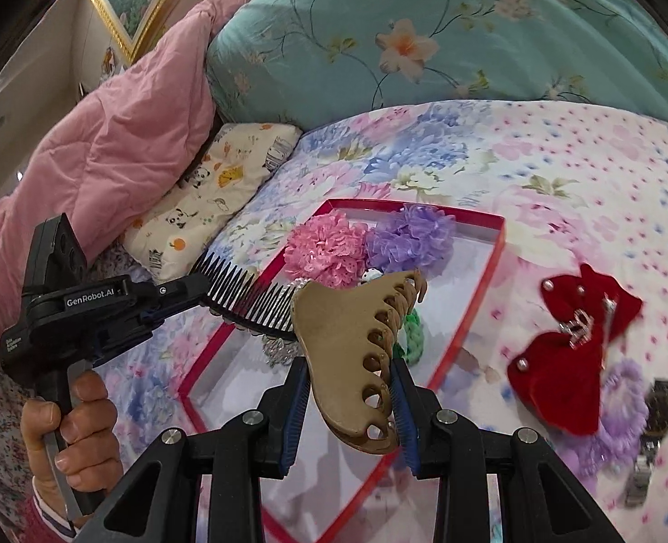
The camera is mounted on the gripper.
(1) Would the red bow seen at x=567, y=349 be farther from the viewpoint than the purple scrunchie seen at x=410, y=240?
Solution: No.
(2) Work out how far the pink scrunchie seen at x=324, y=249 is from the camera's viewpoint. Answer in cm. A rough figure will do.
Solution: About 26 centimeters.
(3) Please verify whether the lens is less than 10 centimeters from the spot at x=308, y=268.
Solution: No.
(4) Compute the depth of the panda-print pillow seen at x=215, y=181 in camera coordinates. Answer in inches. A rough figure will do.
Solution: About 23 inches.
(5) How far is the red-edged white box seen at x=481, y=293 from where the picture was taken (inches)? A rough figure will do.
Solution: About 7 inches.
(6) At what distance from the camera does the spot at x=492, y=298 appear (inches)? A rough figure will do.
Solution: About 7 inches.
